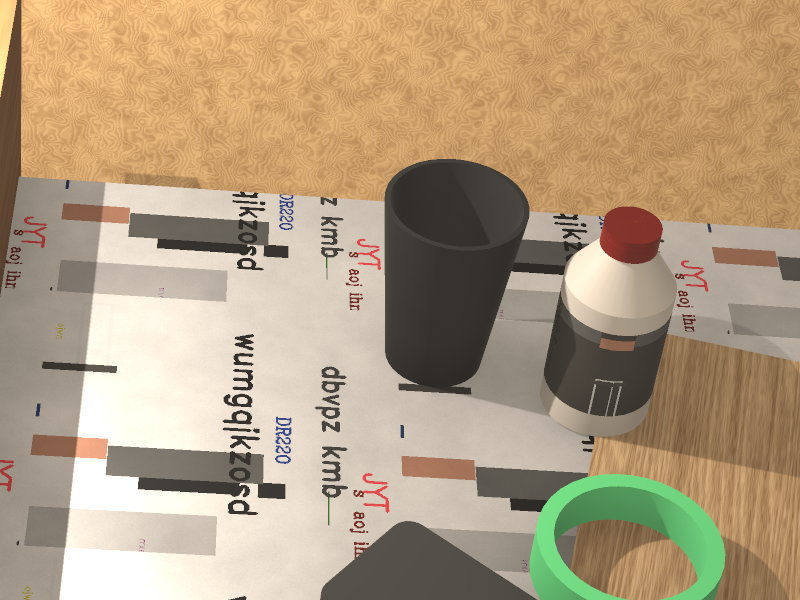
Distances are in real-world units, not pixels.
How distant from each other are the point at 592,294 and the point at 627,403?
0.072 m

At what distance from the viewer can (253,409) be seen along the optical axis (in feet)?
3.940

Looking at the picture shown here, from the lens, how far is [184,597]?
1.098m

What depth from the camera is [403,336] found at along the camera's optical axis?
47.68 inches

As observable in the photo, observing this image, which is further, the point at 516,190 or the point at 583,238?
the point at 583,238

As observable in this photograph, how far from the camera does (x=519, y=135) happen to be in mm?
1552

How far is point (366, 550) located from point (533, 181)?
1.679 feet

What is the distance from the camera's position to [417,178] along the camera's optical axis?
1205 millimetres

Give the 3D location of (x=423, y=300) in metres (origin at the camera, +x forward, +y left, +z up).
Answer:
(1.184, -0.012, 0.000)

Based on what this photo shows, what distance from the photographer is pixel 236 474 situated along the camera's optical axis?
3.818 ft

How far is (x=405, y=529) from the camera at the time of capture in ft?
3.720

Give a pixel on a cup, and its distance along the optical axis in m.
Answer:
[444,279], 1.169 m

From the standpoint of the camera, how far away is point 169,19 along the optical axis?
4.863 ft

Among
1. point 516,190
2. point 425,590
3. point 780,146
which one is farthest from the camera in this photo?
point 780,146

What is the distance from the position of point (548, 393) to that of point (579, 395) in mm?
24

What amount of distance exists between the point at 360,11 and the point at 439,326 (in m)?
0.354

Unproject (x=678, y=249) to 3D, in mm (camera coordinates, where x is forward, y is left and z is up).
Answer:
(1342, -163, 29)

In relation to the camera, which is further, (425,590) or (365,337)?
(365,337)
